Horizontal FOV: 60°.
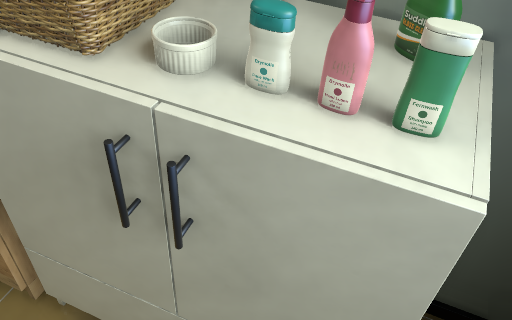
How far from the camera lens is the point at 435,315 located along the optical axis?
1.24m

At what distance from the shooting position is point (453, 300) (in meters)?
1.20

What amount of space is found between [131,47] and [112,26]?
0.127ft

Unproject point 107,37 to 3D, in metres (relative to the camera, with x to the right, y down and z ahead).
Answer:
(-0.213, -0.176, 0.633)

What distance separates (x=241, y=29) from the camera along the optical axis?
72.2 centimetres

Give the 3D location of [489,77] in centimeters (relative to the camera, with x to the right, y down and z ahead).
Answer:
(34.7, -12.3, 65.5)

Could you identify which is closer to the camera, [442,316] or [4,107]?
[4,107]

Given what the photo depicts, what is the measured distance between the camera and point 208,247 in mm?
697

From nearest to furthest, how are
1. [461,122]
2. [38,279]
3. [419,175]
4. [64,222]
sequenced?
1. [419,175]
2. [461,122]
3. [64,222]
4. [38,279]

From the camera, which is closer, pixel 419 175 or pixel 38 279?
pixel 419 175

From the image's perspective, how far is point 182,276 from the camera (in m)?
0.79

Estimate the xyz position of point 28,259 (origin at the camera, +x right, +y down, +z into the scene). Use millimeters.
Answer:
(-581, 254, 1126)

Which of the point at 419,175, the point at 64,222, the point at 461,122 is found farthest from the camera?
the point at 64,222

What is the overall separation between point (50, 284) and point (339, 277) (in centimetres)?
78.8

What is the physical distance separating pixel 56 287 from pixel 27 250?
0.13m

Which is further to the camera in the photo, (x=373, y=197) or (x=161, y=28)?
(x=161, y=28)

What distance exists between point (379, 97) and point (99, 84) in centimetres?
37.5

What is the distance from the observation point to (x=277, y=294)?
27.62 inches

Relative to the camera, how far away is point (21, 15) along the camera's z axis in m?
0.62

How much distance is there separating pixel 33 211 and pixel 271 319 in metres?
0.51

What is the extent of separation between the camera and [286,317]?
734mm

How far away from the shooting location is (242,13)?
0.77m

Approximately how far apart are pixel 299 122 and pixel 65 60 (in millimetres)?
342
